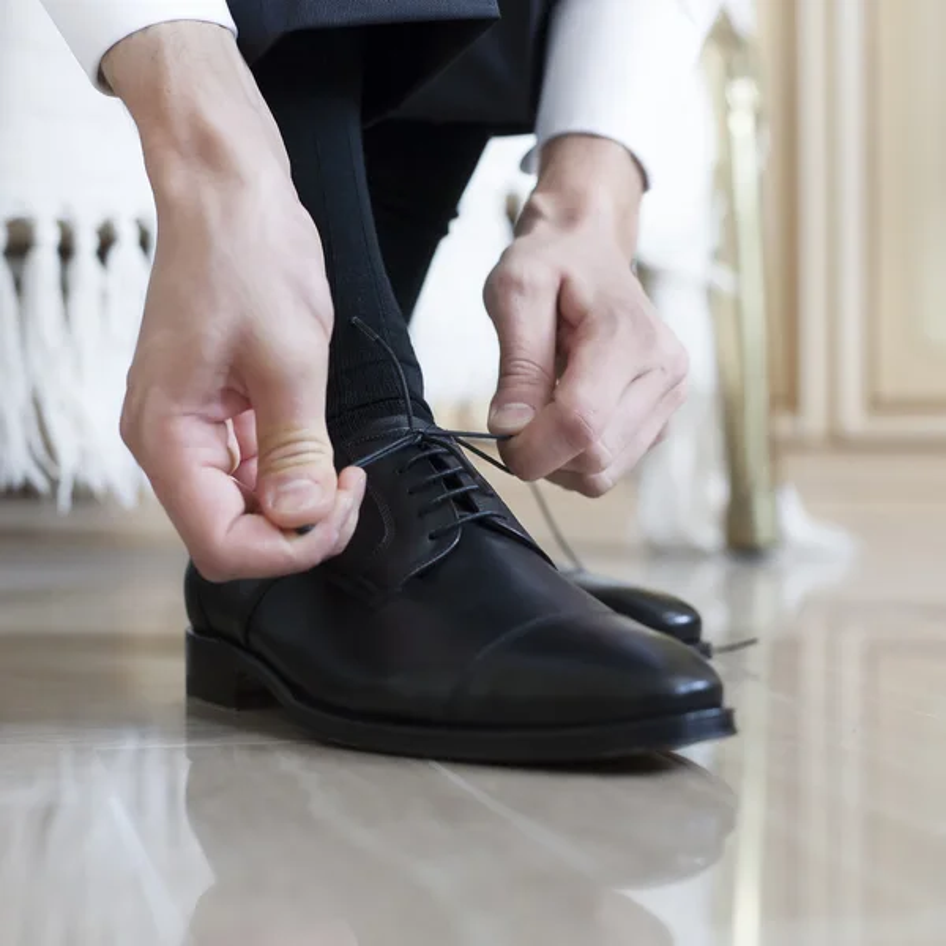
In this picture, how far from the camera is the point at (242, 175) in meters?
Depth: 0.783 metres.
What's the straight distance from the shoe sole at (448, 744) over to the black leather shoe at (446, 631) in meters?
approx 0.051 metres
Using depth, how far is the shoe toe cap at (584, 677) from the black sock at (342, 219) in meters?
Estimated: 0.260 metres.
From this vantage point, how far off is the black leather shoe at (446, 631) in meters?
0.865 metres or so.
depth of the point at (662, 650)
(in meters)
The point at (662, 650) sits about 0.835 metres away.
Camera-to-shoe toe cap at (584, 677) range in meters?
About 0.822 metres from the camera.
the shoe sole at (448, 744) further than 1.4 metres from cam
No
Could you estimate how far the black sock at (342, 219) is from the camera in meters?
Maybe 0.941 metres.
